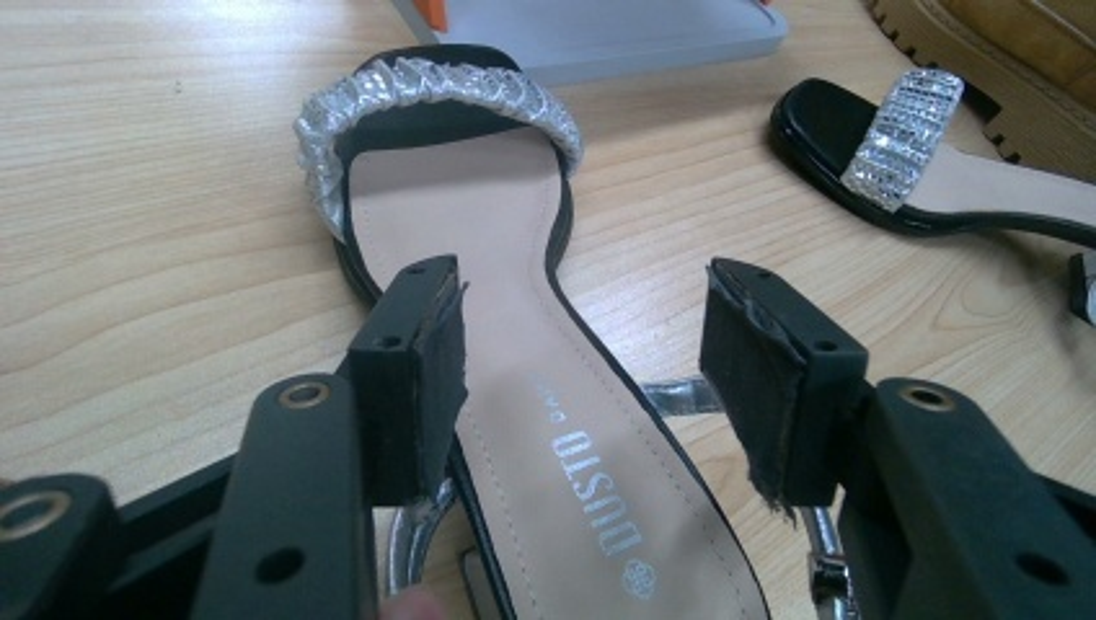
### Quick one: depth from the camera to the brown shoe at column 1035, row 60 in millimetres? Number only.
343

